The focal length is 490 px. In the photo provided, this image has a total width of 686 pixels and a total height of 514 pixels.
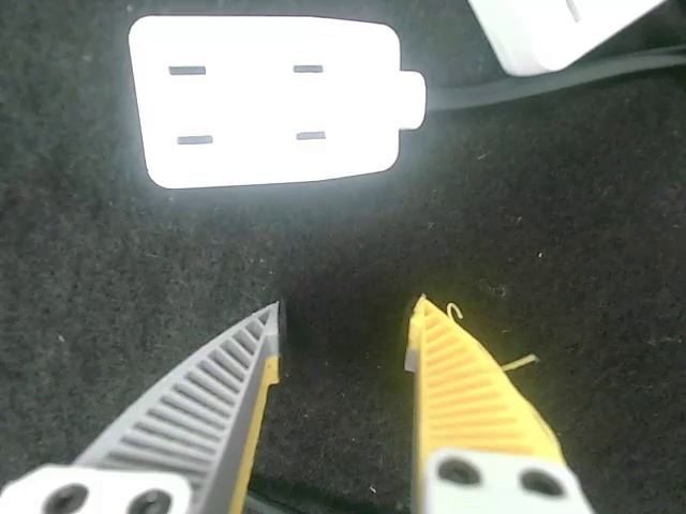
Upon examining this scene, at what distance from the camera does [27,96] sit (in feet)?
0.34

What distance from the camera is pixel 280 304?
0.12 meters

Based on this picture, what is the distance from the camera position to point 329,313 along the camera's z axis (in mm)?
123

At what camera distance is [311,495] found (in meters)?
0.14

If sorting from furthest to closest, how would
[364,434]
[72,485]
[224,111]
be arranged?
[364,434], [224,111], [72,485]

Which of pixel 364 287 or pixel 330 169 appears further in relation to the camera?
pixel 364 287

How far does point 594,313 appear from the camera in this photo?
0.13 meters

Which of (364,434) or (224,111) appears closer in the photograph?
(224,111)

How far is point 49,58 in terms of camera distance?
10.2 cm

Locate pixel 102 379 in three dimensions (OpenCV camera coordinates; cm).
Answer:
(-5.8, 3.3, 12.3)

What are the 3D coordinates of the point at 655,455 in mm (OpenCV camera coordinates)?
(95, 61, 143)

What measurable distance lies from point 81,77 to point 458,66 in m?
0.08

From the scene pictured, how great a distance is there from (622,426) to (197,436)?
121 millimetres

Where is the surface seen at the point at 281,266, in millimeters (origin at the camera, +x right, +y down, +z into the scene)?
(-12, 4, 118)

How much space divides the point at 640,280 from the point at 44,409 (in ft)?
0.51

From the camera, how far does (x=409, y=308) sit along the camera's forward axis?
124 millimetres

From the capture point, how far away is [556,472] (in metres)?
0.07

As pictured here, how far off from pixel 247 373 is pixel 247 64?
5.9 centimetres

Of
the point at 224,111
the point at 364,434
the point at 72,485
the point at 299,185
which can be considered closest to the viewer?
the point at 72,485

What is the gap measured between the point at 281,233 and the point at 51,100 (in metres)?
0.06

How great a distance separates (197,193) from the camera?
112 millimetres

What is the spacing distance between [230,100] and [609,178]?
0.09 m
